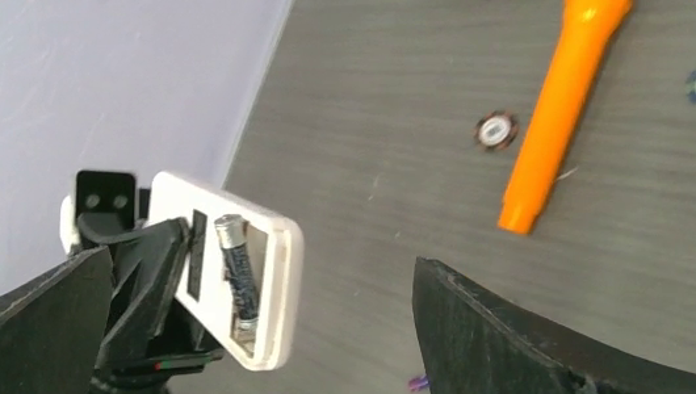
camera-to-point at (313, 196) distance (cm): 66.4
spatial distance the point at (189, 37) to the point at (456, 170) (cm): 42.7
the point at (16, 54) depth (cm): 60.3
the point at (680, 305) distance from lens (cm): 42.6
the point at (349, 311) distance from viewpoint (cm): 58.6
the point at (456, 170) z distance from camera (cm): 56.4
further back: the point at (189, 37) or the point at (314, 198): point at (189, 37)
